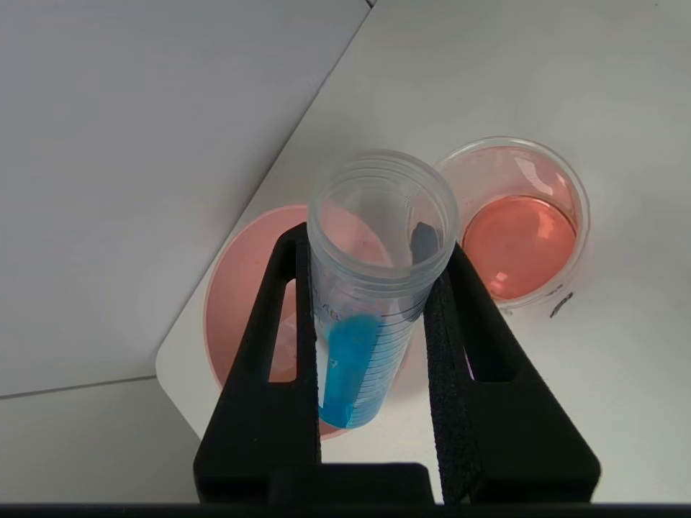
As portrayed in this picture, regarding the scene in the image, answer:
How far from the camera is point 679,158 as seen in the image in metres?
0.282

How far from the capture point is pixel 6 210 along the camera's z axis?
10.11 inches

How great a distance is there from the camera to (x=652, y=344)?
0.278 meters

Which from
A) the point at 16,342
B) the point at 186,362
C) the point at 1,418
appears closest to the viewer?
the point at 16,342

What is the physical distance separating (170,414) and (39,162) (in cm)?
37.6

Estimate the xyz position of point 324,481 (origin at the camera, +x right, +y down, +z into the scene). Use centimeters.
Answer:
(-0.3, 2.9, 6.1)

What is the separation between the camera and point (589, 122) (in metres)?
0.306

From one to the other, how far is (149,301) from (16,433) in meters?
0.150

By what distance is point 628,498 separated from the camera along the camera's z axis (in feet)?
0.901

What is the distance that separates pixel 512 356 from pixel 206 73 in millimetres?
288

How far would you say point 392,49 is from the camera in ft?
1.226

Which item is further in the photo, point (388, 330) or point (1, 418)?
point (1, 418)

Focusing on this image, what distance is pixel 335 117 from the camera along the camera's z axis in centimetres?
38.8

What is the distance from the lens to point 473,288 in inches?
3.98

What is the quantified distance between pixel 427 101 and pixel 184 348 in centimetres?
30.7

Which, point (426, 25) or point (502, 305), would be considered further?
point (426, 25)

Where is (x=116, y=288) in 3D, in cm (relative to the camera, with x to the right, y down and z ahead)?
(-18.1, 2.4, 35.8)

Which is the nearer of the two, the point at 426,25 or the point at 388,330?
the point at 388,330

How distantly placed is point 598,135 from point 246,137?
251 millimetres

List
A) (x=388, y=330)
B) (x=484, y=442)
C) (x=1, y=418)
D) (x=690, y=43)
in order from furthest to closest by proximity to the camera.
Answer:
1. (x=1, y=418)
2. (x=690, y=43)
3. (x=388, y=330)
4. (x=484, y=442)

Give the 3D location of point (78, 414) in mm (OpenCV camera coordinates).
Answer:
(-245, 143, 413)

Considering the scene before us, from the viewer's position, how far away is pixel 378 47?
14.93 inches

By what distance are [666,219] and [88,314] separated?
0.402 metres
